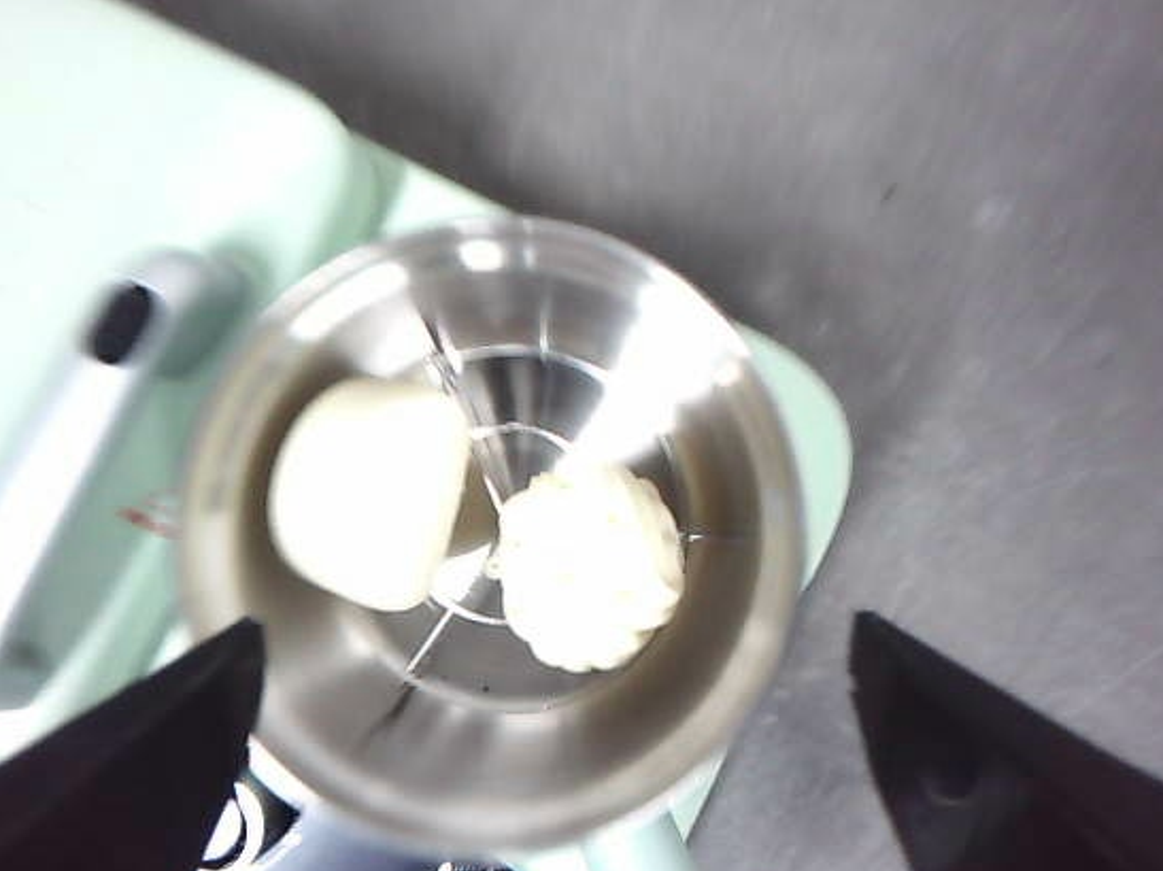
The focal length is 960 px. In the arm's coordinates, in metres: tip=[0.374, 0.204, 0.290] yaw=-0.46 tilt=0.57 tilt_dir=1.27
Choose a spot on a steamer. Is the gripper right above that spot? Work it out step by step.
Steamer: pixel (498, 538)
Where the gripper would land: (603, 624)
Gap right in the image: about -0.032 m
Gap up in the image: about 0.023 m
Image right, in the arm's axes = (cos(yaw), sin(yaw)) = (cos(-0.46), sin(-0.46)) = (0.896, -0.444)
Image up, in the arm's axes = (-sin(yaw), cos(yaw)) = (0.444, 0.896)
Move = gap right * image right + gap up * image up = -0.032 * (0.896, -0.444) + 0.023 * (0.444, 0.896) = (-0.018, 0.035) m
New position = tip + move = (0.374, 0.204) + (-0.018, 0.035) = (0.356, 0.239) m
Distance to move = sqrt((-0.018)^2 + 0.035^2) = 0.039 m
Lined up (within 0.02 m)? 0.039 >= 0.02, so no
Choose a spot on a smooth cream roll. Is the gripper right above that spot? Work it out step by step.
Smooth cream roll: pixel (368, 493)
Where the gripper would land: (603, 624)
Gap right in the image: about -0.062 m
Gap up in the image: about 0.033 m
Image right, in the arm's axes = (cos(yaw), sin(yaw)) = (cos(-0.46), sin(-0.46)) = (0.896, -0.444)
Image up, in the arm's axes = (-sin(yaw), cos(yaw)) = (0.444, 0.896)
Move = gap right * image right + gap up * image up = -0.062 * (0.896, -0.444) + 0.033 * (0.444, 0.896) = (-0.041, 0.057) m
New position = tip + move = (0.374, 0.204) + (-0.041, 0.057) = (0.333, 0.261) m
Distance to move = sqrt((-0.041)^2 + 0.057^2) = 0.070 m
Lined up (within 0.02 m)? 0.070 >= 0.02, so no
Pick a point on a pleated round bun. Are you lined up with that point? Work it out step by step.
Pleated round bun: pixel (592, 568)
Where the gripper would land: (603, 624)
Gap right in the image: about -0.003 m
Gap up in the image: about 0.014 m
Image right, in the arm's axes = (cos(yaw), sin(yaw)) = (cos(-0.46), sin(-0.46)) = (0.896, -0.444)
Image up, in the arm's axes = (-sin(yaw), cos(yaw)) = (0.444, 0.896)
Move = gap right * image right + gap up * image up = -0.003 * (0.896, -0.444) + 0.014 * (0.444, 0.896) = (0.004, 0.014) m
New position = tip + move = (0.374, 0.204) + (0.004, 0.014) = (0.378, 0.218) m
Distance to move = sqrt(0.004^2 + 0.014^2) = 0.015 m
Lined up (within 0.02 m)? 0.015 < 0.02, so yes
